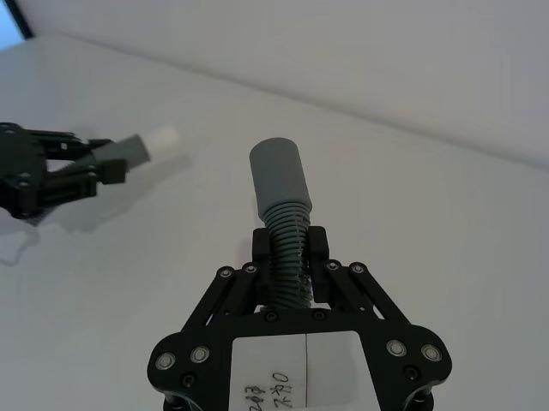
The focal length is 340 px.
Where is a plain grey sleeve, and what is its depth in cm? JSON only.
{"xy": [280, 176], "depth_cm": 18.6}
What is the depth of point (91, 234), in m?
0.292
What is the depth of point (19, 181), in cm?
20.6
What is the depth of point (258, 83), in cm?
48.0
